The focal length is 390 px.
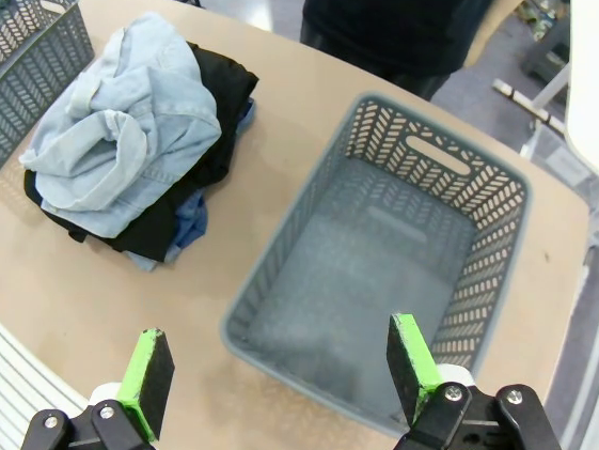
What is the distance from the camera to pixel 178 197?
0.418 meters

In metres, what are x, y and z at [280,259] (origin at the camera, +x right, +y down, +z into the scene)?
(-0.020, 0.036, 0.405)

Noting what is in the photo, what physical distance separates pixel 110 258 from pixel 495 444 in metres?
0.461

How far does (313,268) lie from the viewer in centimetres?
45.6

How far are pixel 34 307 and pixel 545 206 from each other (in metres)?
0.739

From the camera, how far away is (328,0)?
61.8cm

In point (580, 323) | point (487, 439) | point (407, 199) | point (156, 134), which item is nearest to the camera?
point (487, 439)

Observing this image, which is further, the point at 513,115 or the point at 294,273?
the point at 513,115

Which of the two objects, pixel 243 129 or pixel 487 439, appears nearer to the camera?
pixel 487 439

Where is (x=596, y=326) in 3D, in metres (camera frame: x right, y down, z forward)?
(1.354, 0.453, 1.359)

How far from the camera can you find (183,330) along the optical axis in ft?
1.386

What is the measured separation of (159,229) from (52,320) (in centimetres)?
20.0

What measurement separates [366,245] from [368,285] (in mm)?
50

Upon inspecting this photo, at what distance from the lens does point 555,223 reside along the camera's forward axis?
50.7 centimetres

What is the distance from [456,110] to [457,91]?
130 millimetres

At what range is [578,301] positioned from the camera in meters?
1.395

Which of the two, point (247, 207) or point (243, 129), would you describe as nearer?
point (247, 207)

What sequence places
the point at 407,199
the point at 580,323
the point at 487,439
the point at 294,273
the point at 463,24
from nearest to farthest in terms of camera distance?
the point at 487,439 < the point at 294,273 < the point at 407,199 < the point at 463,24 < the point at 580,323

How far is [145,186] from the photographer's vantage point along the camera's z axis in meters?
0.366

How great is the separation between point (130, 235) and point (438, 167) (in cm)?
35.8

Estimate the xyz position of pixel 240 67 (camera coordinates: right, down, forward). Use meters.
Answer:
(-0.069, -0.186, 0.433)

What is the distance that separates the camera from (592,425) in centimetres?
111.8

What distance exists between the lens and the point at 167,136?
371 mm
